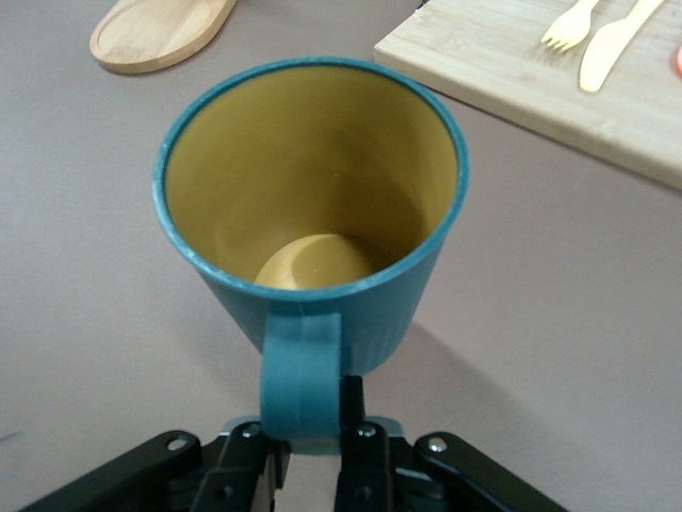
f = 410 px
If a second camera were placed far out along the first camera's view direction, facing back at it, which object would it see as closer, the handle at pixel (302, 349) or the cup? the cup
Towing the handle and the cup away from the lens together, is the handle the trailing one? yes
